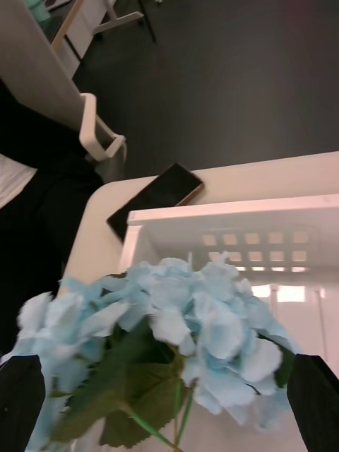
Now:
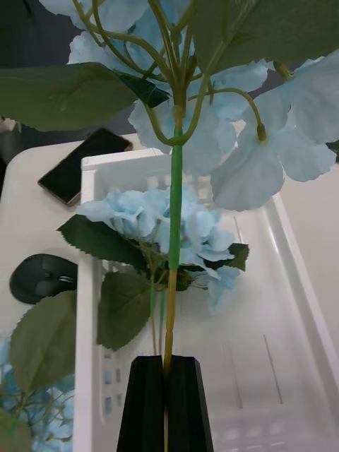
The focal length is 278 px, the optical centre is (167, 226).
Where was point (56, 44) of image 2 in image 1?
[172, 64]
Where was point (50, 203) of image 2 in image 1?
[114, 243]
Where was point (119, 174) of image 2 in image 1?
[169, 230]
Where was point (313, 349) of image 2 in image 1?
out of view
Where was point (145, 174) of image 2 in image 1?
[198, 232]
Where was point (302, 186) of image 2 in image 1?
out of view
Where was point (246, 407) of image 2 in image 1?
out of view
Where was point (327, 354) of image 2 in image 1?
out of view
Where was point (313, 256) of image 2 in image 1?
out of view
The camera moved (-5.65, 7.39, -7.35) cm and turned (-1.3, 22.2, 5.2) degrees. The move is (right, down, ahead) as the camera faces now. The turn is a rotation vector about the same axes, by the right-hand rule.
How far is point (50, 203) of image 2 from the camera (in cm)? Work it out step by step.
Same point in image 1: (114, 243)
Lens distortion: small
With the camera's turn undone = (114, 243) rotated by (1.3, -22.2, -5.2) degrees = (-11, 250)
Shift in x = -11 − 50 = -61 px
Pixels from centre = -11 − 167 = -178 px
Depth = (focal length × move right − pixels from centre × move ahead) / shift = (278 × (-5.65) − (-178) × (-7.35)) / (-61) = (-1570.7 − 1308.3) / (-61) = -2879 / (-61) = 47.2 cm
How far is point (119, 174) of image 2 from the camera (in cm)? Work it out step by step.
Same point in image 1: (169, 230)
Lens distortion: small
With the camera's turn undone = (169, 230) rotated by (1.3, -22.2, -5.2) degrees = (56, 229)
Shift in x = 56 − 119 = -63 px
Pixels from centre = 56 − 167 = -111 px
Depth = (focal length × move right − pixels from centre × move ahead) / shift = (278 × (-5.65) − (-111) × (-7.35)) / (-63) = (-1570.7 − 815.85) / (-63) = -2386.55 / (-63) = 37.9 cm
